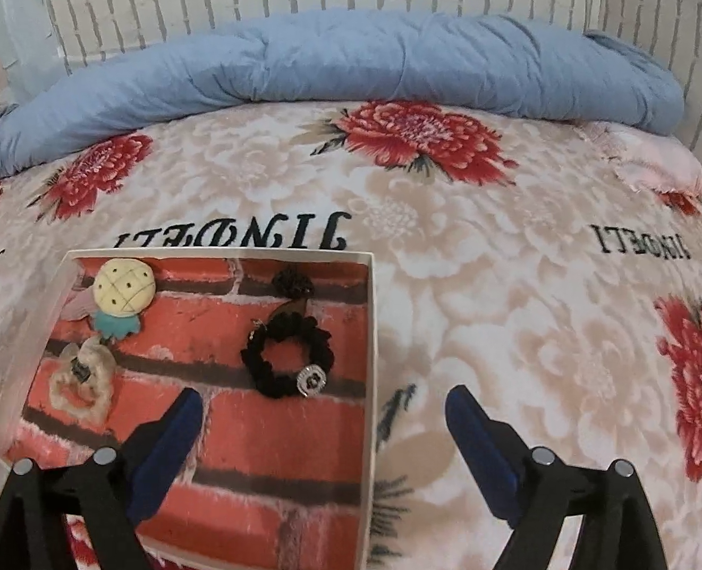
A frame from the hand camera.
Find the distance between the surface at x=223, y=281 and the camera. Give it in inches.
That's 11 in.
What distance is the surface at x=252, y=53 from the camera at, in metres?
0.47 m, roughly.
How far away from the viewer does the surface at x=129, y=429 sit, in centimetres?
About 19 cm.
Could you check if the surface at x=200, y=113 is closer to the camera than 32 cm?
No
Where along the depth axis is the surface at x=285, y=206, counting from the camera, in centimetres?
34 cm from the camera.
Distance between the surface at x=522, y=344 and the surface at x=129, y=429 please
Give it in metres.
Estimated: 0.32 m.
